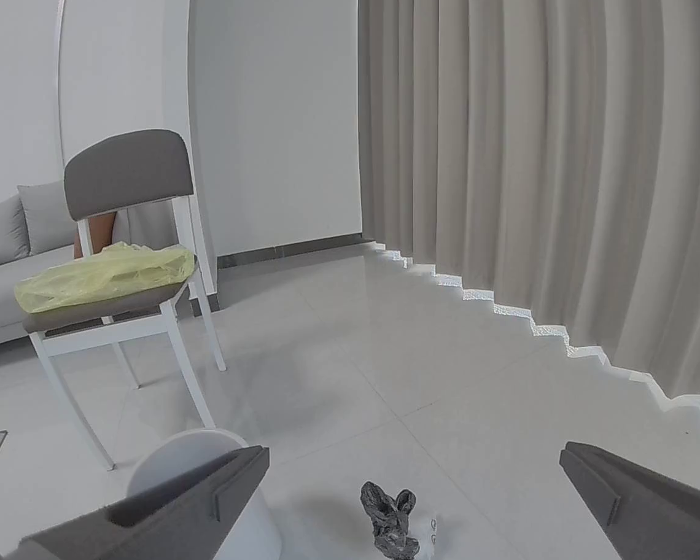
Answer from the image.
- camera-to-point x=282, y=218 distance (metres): 2.30
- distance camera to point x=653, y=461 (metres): 0.48
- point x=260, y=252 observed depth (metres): 2.31
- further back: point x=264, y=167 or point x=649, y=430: point x=264, y=167
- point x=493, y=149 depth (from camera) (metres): 1.23
